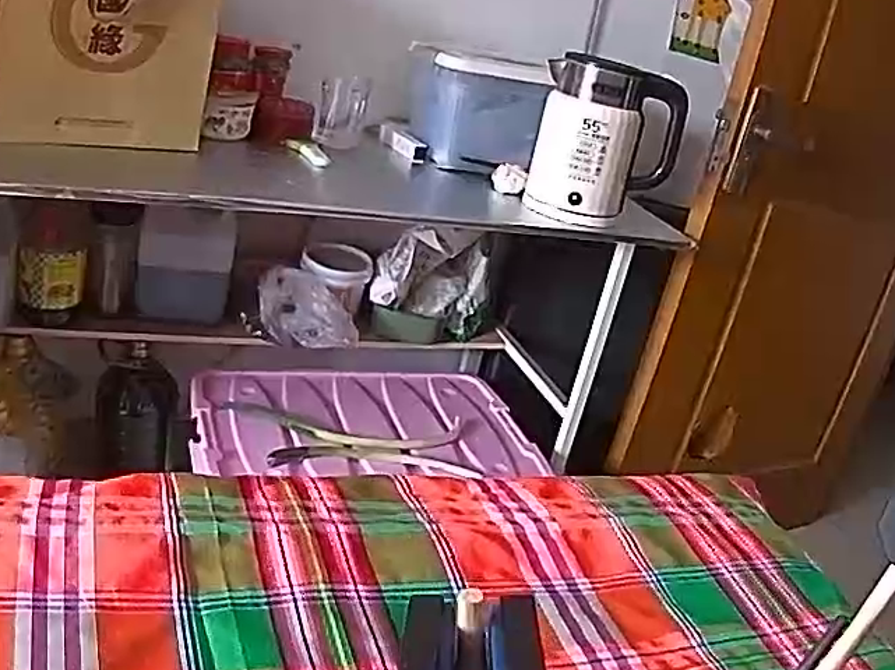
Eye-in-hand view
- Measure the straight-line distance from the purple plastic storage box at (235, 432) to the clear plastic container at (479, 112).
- 63.6 centimetres
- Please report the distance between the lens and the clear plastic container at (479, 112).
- 133.4 centimetres
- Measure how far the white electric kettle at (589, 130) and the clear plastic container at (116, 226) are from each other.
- 76.1 centimetres
